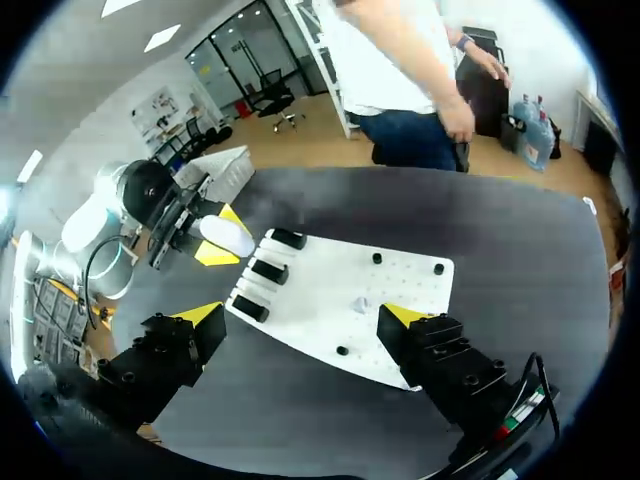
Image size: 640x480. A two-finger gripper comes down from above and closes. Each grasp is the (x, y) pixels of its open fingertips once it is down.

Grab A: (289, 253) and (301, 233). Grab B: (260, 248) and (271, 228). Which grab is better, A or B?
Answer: A

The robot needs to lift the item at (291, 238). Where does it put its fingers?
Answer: [[284, 253], [298, 231]]

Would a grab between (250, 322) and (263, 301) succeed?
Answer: Yes

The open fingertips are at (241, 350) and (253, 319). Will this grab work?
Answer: No

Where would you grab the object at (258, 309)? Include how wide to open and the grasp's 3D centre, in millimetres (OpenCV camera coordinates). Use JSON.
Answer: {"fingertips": [[248, 323], [262, 298]], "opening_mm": 42, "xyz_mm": [-74, 109, 275]}

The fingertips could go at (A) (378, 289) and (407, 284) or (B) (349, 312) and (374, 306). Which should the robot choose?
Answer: B

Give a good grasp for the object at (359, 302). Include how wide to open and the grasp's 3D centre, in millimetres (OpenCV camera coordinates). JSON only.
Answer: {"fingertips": [[346, 312], [376, 308]], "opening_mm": 35, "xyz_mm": [60, 87, 223]}

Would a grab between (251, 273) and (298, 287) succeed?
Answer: Yes

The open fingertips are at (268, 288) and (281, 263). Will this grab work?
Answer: Yes

